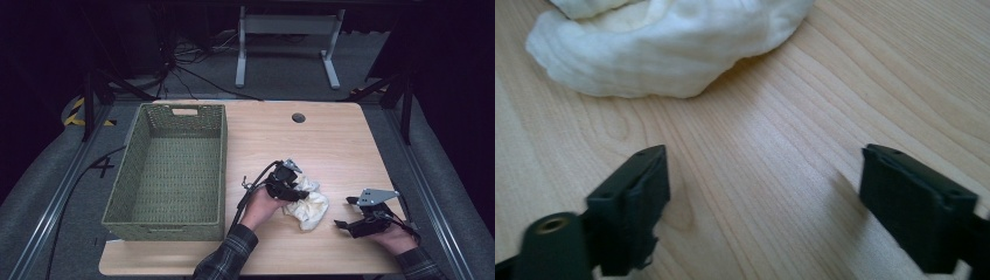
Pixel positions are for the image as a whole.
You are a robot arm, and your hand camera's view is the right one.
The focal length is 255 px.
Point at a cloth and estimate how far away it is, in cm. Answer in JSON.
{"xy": [670, 53], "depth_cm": 10.1}
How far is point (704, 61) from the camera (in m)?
0.107
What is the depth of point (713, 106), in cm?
12.1
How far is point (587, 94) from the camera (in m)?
0.117
